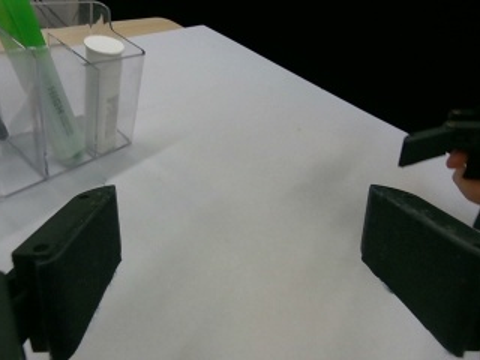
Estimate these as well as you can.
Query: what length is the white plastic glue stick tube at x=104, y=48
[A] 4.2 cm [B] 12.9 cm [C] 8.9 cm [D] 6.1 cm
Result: [C]
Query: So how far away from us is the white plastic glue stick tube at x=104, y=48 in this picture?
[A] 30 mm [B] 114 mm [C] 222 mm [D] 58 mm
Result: [C]
